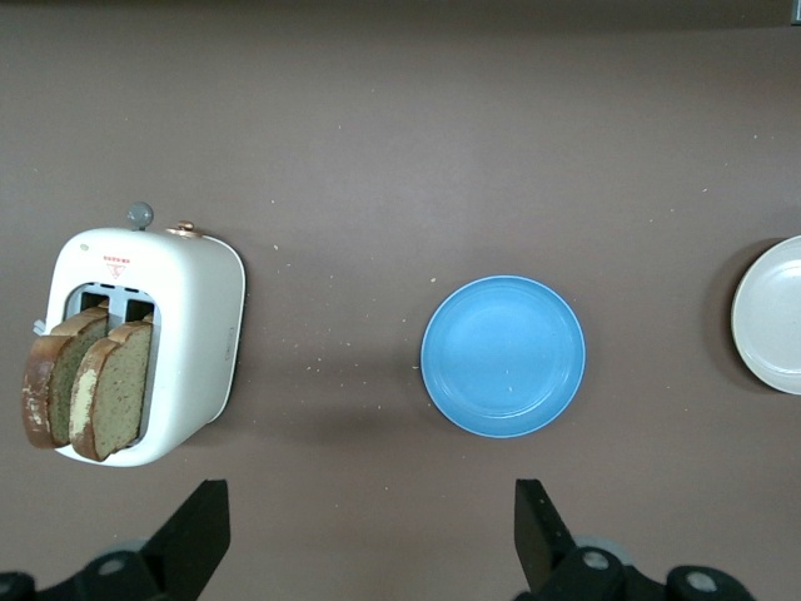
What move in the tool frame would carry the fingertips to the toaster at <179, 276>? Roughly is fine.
Measured from the fingertips in the gripper frame, the toaster at <179, 276> lies 19 cm to the left, 6 cm up and 28 cm forward.
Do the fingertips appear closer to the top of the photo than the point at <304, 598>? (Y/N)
Y.
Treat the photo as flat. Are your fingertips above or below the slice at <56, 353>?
In the photo, the fingertips are below the slice at <56, 353>.
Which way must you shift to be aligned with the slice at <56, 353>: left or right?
I'd say left.
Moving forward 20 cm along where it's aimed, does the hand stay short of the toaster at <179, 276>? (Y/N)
Y
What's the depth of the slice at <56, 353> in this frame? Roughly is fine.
I'd say 37 cm.
